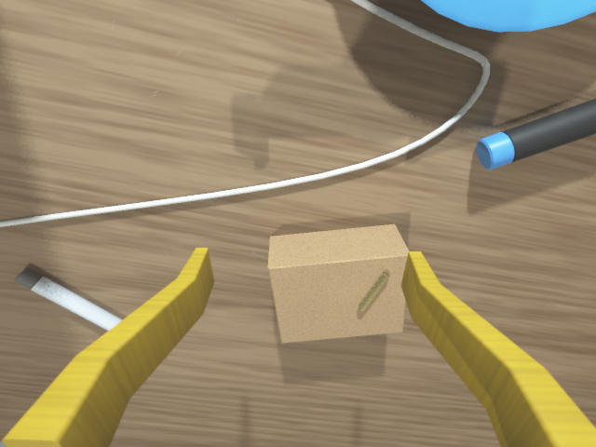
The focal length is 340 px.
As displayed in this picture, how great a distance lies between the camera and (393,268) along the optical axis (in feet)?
0.680

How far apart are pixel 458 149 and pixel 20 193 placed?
0.274 metres

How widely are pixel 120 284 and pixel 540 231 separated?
30.8 cm

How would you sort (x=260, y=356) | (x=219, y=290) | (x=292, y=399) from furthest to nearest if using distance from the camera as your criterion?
(x=292, y=399) → (x=260, y=356) → (x=219, y=290)

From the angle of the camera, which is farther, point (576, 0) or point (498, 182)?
point (498, 182)

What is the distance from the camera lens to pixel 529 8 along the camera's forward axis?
0.499 ft

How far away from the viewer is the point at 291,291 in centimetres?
21.4

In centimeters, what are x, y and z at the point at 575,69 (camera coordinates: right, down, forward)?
(15.2, -8.4, 18.4)

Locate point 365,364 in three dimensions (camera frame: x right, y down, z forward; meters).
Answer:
(0.062, 0.130, 0.311)

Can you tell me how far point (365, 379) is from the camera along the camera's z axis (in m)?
0.323

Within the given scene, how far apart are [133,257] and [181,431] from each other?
23.1cm

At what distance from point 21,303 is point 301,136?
249 millimetres

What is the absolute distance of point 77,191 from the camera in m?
0.213

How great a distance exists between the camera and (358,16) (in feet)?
0.552

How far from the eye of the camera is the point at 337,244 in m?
0.218

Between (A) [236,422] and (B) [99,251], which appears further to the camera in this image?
(A) [236,422]

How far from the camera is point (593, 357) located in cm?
31.6
